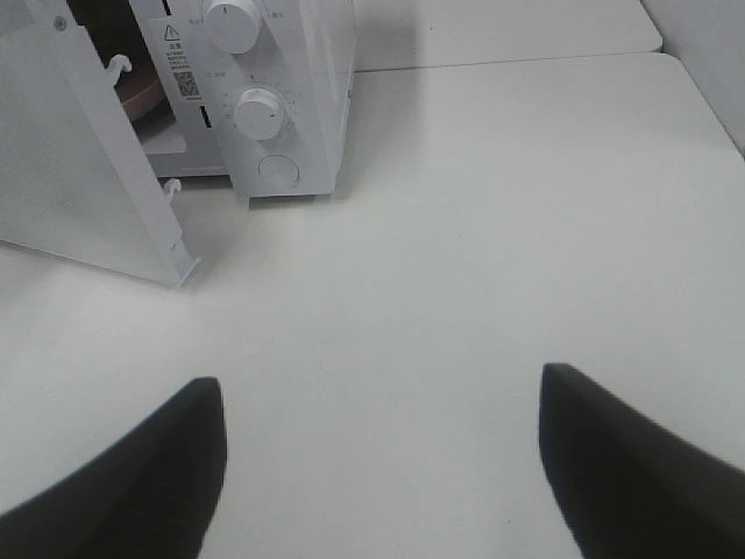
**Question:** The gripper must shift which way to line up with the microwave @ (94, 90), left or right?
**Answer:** left

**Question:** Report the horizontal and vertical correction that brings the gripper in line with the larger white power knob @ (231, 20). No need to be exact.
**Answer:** left: 95 mm / up: 87 mm

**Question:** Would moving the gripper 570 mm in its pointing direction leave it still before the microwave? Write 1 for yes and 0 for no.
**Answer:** 0

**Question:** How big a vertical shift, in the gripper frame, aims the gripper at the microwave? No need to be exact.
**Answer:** up: 47 mm

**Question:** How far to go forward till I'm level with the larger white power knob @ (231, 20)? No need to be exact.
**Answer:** 340 mm

